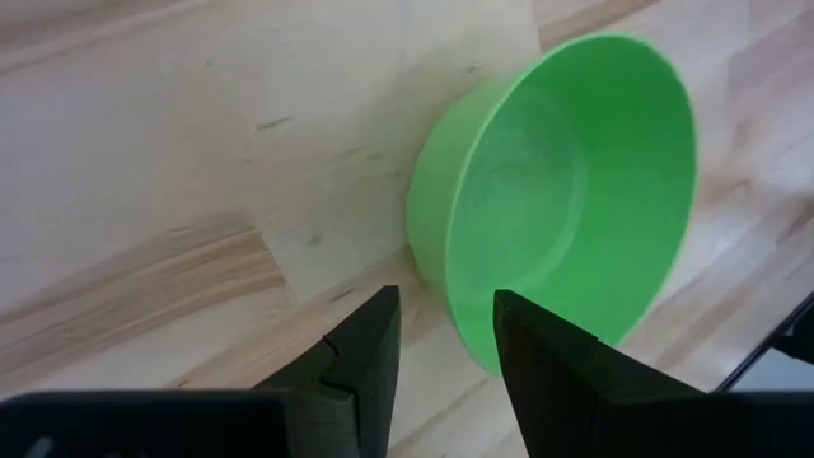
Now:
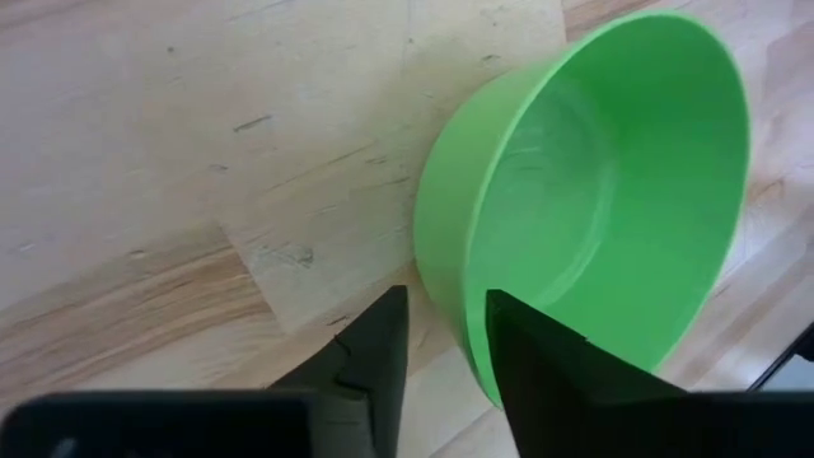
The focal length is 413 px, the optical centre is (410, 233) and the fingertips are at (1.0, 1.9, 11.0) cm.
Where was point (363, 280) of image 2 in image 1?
[363, 261]
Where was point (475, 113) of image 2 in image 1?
[458, 116]
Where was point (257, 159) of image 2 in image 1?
[276, 154]
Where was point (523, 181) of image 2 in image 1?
[504, 177]
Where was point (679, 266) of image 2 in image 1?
[640, 252]
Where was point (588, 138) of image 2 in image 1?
[558, 140]
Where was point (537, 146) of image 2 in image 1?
[513, 148]
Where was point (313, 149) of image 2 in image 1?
[322, 146]
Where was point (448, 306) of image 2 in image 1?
[438, 286]
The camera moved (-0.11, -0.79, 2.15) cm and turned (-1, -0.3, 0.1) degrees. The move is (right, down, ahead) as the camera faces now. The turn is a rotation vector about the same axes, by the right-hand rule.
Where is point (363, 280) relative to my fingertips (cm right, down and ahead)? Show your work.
Same point in image 1: (363, 261)
Lens distortion: small
Corrected for the turn = (363, 261) rotated by (1, 0.3, -0.1) degrees = (365, 254)
Parallax in y = 254 - 280 = -26 px
Pixels from centre = 254 - 233 = 21 px
Depth = (focal length × move down - pixels from centre × move ahead) / parallax = (413 × (-0.79) - 21 × 2.15) / (-26) = (-326.27 - 45.15) / (-26) = -371.42 / (-26) = 14.3 cm
Right of the camera = (x - centre x) × depth / focal length = (363 - 410) × 14.3 / 413 = -1.6 cm
Down from the camera = (y - centre y) × depth / focal length = (280 - 233) × 14.3 / 413 = 1.6 cm
Offset = (right, down, depth) - fingertips = (-1.6, 1.6, 14.3) - (1.0, 1.9, 11.0) = (-2.6, -0.3, 3.3) cm
If I closed now, would that point be between the fingertips? no
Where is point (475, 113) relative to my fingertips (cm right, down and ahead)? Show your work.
Same point in image 1: (458, 116)
Lens distortion: small
Corrected for the turn = (458, 116) rotated by (1, 0.3, -0.1) degrees = (460, 108)
Parallax in x = 460 - 475 = -15 px
Pixels from centre = 460 - 410 = 50 px
Depth = (focal length × move right - pixels from centre × move ahead) / parallax = (413 × (-0.11) - 50 × 2.15) / (-15) = (-45.43 - 107.5) / (-15) = -152.93 / (-15) = 10.2 cm
Right of the camera = (x - centre x) × depth / focal length = (475 - 410) × 10.2 / 413 = 1.6 cm
Down from the camera = (y - centre y) × depth / focal length = (113 - 233) × 10.2 / 413 = -3.0 cm
Offset = (right, down, depth) - fingertips = (1.6, -3.0, 10.2) - (1.0, 1.9, 11.0) = (0.6, -4.9, -0.8) cm
If I closed now, would that point be between the fingertips? no
